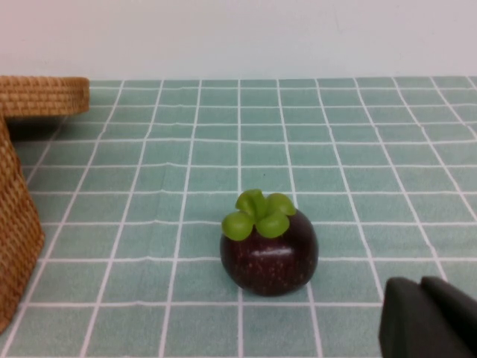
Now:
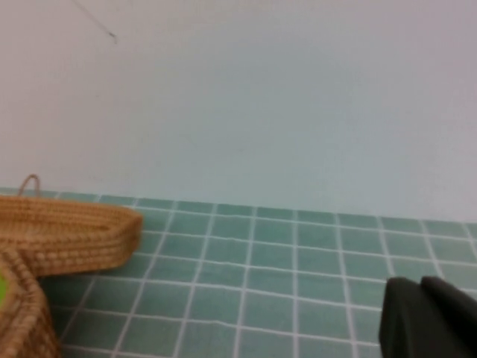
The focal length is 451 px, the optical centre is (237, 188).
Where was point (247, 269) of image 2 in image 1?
[194, 126]
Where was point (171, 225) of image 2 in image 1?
[121, 99]
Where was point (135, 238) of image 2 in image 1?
[83, 97]
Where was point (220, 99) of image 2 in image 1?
out of view
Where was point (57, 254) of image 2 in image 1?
[8, 96]
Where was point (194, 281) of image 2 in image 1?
[146, 137]
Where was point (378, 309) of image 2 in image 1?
[313, 144]
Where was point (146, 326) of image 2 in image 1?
[104, 172]
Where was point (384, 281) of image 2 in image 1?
[318, 125]
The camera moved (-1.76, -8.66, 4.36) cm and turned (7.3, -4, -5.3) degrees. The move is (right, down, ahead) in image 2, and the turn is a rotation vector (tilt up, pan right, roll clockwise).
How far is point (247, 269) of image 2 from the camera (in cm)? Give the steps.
Match in image 1: (194, 126)
Lens distortion: small
Corrected for the turn = (194, 126) rotated by (-7.3, 4, 5.3) degrees = (229, 182)
Parallax in y = 182 - 269 = -87 px
Pixels from centre = 182 - 188 = -6 px
Depth = (focal length * move down - pixels from centre * move ahead) / parallax = (451 * (-8.66) - (-6) * 4.36) / (-87) = (-3905.66 - (-26.16)) / (-87) = -3879.5 / (-87) = 44.6 cm
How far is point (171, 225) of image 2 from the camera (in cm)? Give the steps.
Match in image 1: (121, 99)
Lens distortion: small
Corrected for the turn = (121, 99) rotated by (-7.3, 4, 5.3) degrees = (162, 150)
Parallax in y = 150 - 225 = -75 px
Pixels from centre = 150 - 188 = -38 px
Depth = (focal length * move down - pixels from centre * move ahead) / parallax = (451 * (-8.66) - (-38) * 4.36) / (-75) = (-3905.66 - (-165.68)) / (-75) = -3739.98 / (-75) = 49.9 cm
